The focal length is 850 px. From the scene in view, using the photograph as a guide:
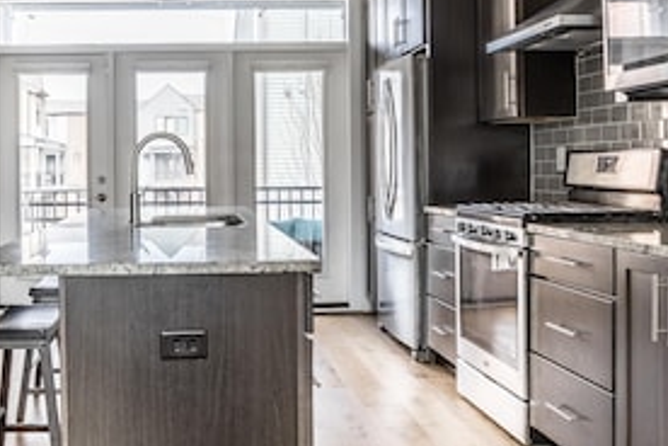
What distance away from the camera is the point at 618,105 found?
408 centimetres

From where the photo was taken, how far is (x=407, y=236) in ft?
16.6

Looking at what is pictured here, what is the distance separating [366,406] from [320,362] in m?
0.86

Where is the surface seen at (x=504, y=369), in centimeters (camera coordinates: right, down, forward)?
(68, 60, 370)

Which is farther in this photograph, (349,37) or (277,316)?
(349,37)

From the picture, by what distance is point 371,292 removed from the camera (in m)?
6.25

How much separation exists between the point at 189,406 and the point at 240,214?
1763 mm

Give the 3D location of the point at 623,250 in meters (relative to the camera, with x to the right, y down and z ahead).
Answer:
(0.86, 0.08, 2.75)

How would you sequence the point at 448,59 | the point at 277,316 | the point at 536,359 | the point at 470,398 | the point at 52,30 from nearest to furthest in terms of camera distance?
the point at 277,316 < the point at 536,359 < the point at 470,398 < the point at 448,59 < the point at 52,30

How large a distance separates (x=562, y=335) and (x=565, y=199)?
5.02ft

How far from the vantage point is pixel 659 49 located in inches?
116

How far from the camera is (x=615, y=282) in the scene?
279 centimetres

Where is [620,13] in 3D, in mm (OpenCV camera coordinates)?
(1011, -757, 3188)

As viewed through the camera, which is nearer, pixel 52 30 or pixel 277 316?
pixel 277 316

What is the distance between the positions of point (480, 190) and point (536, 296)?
5.54ft

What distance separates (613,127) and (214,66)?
10.1 ft

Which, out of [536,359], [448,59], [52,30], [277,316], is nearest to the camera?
[277,316]

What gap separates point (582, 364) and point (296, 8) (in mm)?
4041

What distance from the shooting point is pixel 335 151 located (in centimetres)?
640

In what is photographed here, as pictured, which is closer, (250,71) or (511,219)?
(511,219)

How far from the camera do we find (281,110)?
6.30m

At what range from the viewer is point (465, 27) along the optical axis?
4.90 meters

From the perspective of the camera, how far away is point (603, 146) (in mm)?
4211
